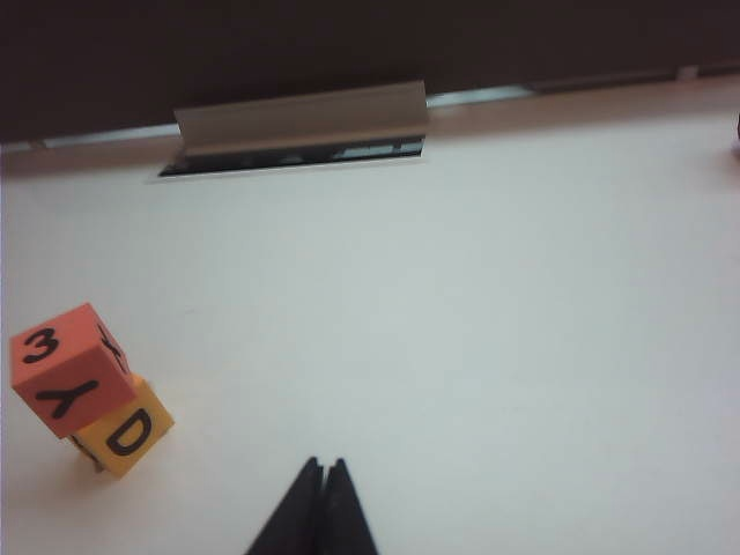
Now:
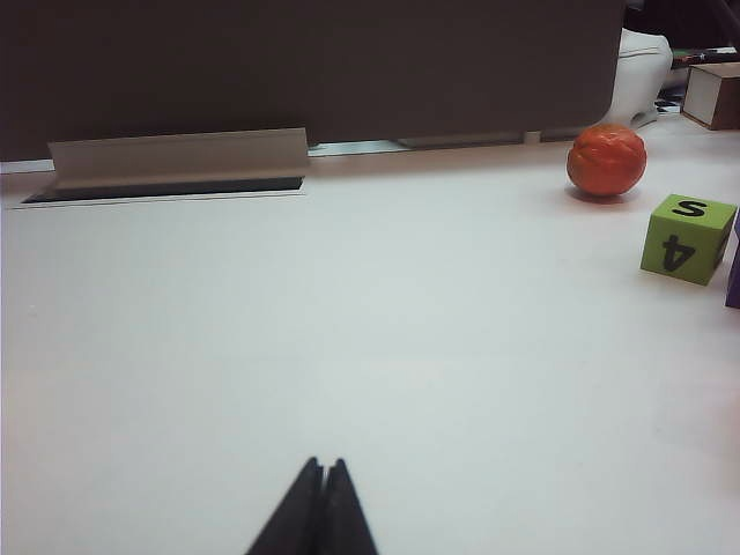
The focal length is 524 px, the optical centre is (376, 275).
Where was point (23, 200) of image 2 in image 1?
[159, 173]
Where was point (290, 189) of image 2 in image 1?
[410, 155]
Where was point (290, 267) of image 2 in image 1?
[421, 258]
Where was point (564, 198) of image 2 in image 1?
[728, 163]
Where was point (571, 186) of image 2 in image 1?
[738, 145]
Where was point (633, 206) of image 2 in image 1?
out of view
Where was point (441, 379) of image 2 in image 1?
[596, 412]
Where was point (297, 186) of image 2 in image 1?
[418, 151]
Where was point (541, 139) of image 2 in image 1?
[698, 74]
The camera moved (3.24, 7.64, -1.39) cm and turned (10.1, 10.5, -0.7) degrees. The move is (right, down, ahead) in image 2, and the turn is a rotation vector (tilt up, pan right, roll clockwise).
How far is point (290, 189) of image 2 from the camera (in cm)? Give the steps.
In image 1: (410, 155)
Lens distortion: small
Corrected for the turn = (410, 155) rotated by (-10.1, -10.5, 0.7) degrees = (315, 249)
Disparity in y = 249 - 189 = 60 px
Pixels from centre = 249 - 275 = -26 px
Depth = (focal length * move down - pixels from centre * move ahead) / disparity = (524 * 7.64 - (-26) * (-1.39)) / 60 = (4003.36 - 36.14) / 60 = 3967.22 / 60 = 66.1 cm
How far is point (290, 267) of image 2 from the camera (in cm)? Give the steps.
In image 1: (421, 258)
Lens distortion: small
Corrected for the turn = (421, 258) rotated by (-10.1, -10.5, 0.7) degrees = (324, 351)
Disparity in y = 351 - 267 = 84 px
Pixels from centre = 351 - 275 = 76 px
Depth = (focal length * move down - pixels from centre * move ahead) / disparity = (524 * 7.64 - 76 * (-1.39)) / 84 = (4003.36 - (-105.64)) / 84 = 4109 / 84 = 48.9 cm
